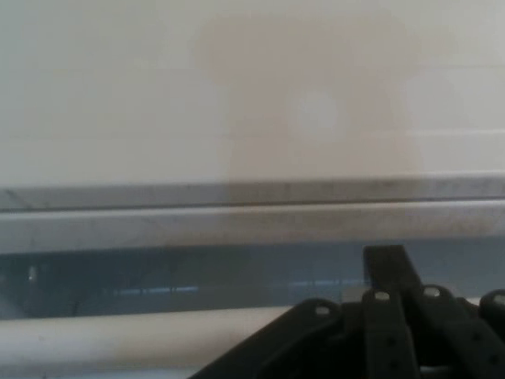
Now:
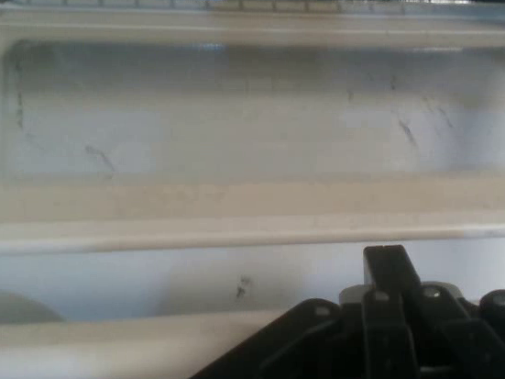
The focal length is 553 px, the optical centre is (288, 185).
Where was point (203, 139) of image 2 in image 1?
out of view
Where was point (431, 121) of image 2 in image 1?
out of view
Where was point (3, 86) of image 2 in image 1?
out of view
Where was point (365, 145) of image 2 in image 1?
out of view
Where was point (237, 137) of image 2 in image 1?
out of view
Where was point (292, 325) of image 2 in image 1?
on the gripper
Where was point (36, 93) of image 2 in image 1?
out of view
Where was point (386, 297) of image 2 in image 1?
on the gripper
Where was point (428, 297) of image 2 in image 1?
on the gripper
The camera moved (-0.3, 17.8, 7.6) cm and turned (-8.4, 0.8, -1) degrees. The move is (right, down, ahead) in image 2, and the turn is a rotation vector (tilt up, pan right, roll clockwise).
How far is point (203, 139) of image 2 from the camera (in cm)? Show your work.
In image 1: out of view, so can't triangulate
Estimated depth ≈ 37.6 cm
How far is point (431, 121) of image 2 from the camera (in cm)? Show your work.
In image 1: out of view, so can't triangulate
Estimated depth ≈ 40.1 cm
